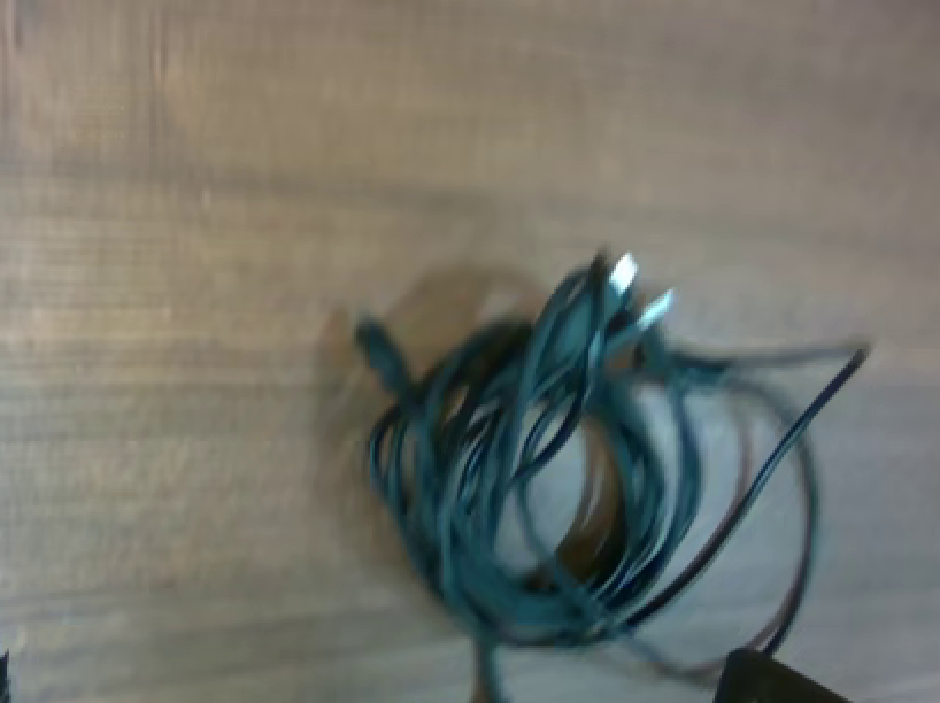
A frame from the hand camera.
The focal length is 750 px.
the dark plug near <371, 345> forward separation from the fingertips along the tool axis: 13.0 cm
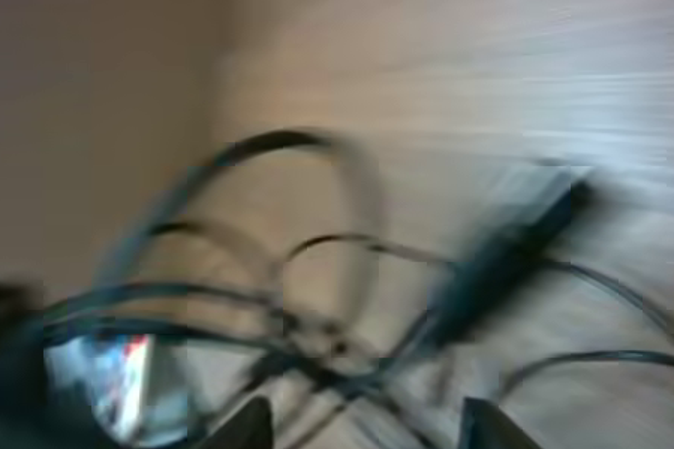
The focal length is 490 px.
the dark plug near <508, 259> forward separation from the fingertips along the tool axis: 14.6 cm
